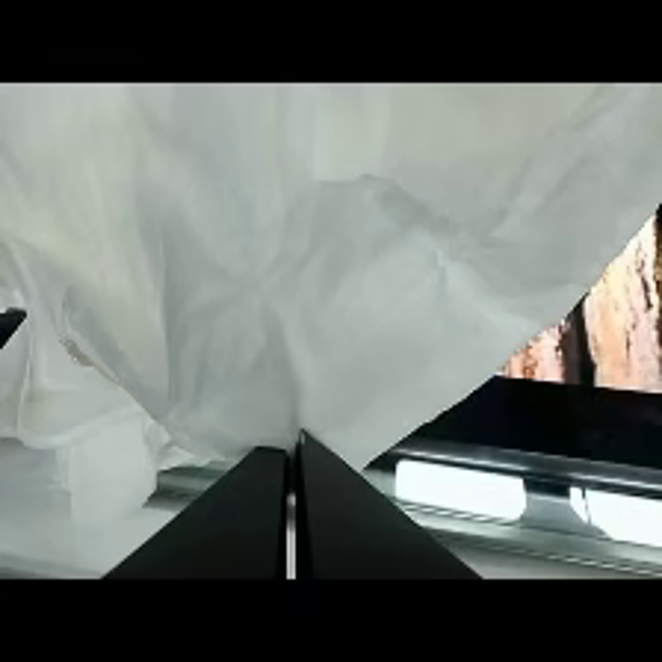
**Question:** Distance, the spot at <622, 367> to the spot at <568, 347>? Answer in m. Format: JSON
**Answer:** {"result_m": 0.026}

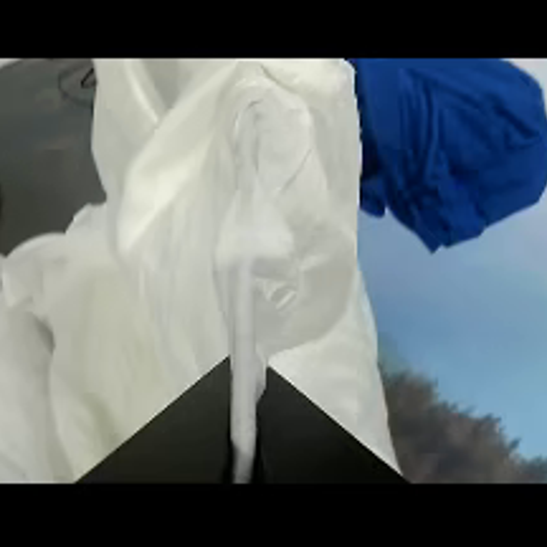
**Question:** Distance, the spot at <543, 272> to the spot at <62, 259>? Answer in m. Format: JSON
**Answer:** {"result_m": 0.514}

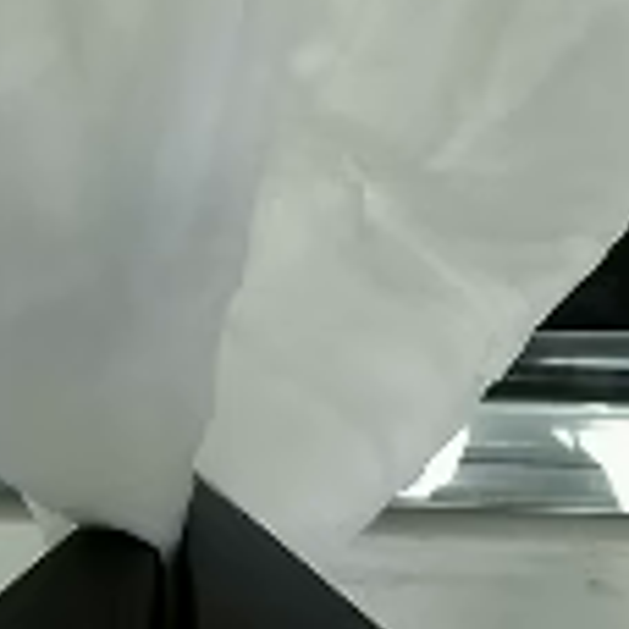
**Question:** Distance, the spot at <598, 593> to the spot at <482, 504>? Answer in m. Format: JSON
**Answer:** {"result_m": 0.050}

